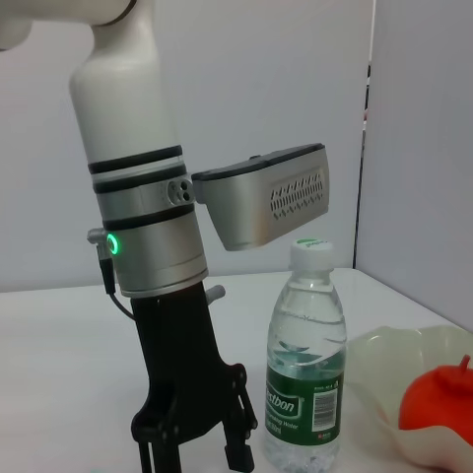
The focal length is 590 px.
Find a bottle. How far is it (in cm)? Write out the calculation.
Location: (301, 365)
Edge pixels: (267, 355), (344, 357)
Span in pixels = √((344 − 267)² + (357 − 355)²) = 77 px
True span ≈ 5.8 cm
Distance = focal length × true span ÷ span in pixels = 590 × 5.8 ÷ 77 = 44.4 cm
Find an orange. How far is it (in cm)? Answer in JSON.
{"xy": [454, 413], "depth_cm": 46.4}
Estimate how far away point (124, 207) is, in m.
0.350
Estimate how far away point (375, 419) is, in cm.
46.6
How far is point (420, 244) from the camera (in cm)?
84.0
